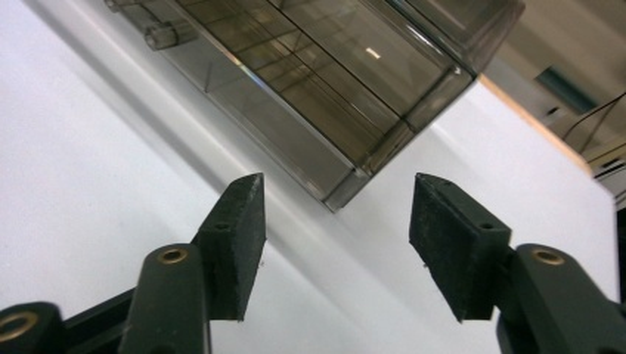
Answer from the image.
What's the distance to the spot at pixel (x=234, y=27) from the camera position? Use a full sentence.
The estimated depth of the spot at pixel (x=234, y=27) from the camera is 16.2 centimeters.
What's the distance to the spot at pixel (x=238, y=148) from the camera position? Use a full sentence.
The estimated depth of the spot at pixel (x=238, y=148) from the camera is 18.2 centimeters.
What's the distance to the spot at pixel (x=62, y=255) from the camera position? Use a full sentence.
The estimated depth of the spot at pixel (x=62, y=255) from the camera is 12.4 centimeters.
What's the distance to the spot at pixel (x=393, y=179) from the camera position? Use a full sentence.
The estimated depth of the spot at pixel (x=393, y=179) from the camera is 21.8 centimeters.
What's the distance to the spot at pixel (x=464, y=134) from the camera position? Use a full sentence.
The estimated depth of the spot at pixel (x=464, y=134) from the camera is 28.1 centimeters.
